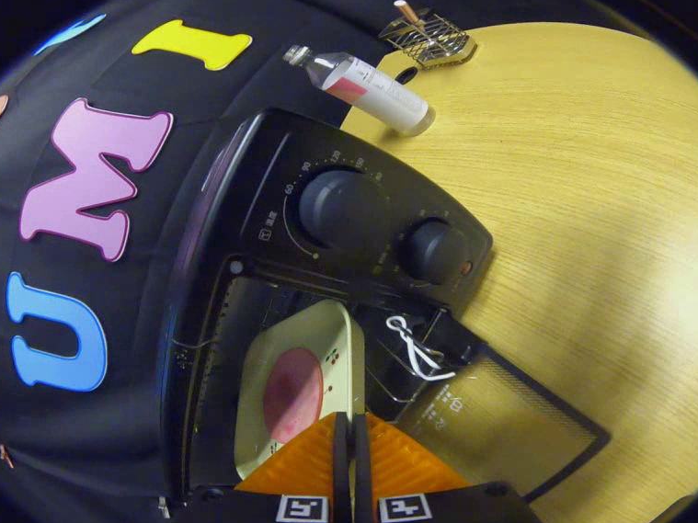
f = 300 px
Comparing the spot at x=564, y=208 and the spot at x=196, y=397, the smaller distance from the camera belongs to the spot at x=196, y=397.
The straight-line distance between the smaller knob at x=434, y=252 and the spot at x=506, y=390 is 13.4 centimeters.
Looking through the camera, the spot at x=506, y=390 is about 17.7 centimeters away.
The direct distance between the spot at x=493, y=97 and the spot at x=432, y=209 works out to 24.0 centimeters.
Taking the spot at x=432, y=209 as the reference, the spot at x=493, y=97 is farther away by 10.6 centimeters.
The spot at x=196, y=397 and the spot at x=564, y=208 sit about 27.7 centimeters from each other.
